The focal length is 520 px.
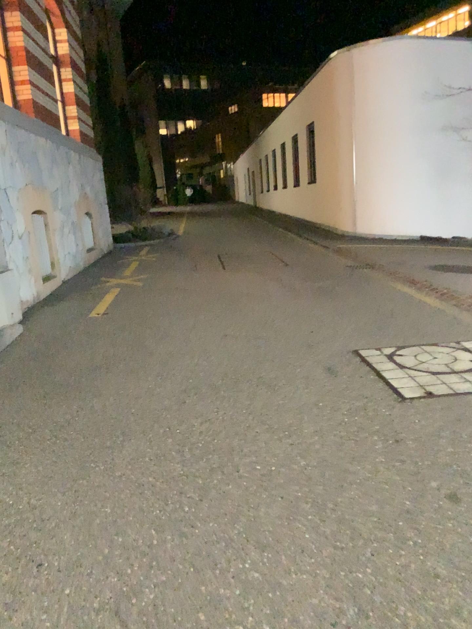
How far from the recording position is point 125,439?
3098 mm

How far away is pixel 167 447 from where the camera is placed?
2994 mm

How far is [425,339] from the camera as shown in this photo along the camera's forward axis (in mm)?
4430

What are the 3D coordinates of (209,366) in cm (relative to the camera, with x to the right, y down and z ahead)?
(-21, 47, 420)

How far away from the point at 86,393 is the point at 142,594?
2.11 metres

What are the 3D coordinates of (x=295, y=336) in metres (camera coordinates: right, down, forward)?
(0.54, 0.26, 4.68)

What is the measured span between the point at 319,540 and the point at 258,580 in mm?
336

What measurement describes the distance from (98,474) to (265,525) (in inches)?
38.3

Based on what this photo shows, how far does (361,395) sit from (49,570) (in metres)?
2.22

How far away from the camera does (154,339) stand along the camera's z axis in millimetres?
4930

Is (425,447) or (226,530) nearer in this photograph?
(226,530)

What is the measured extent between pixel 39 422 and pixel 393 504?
2246 mm

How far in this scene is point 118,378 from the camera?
13.4 feet

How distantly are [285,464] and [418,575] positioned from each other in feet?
3.03

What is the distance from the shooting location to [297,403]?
348cm

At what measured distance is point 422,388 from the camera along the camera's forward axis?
3.58 m

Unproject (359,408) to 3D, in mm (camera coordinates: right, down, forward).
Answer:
(801, 648, 3361)

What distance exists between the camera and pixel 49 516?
2402 mm

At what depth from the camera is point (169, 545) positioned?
2.17m

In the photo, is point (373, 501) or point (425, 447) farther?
point (425, 447)
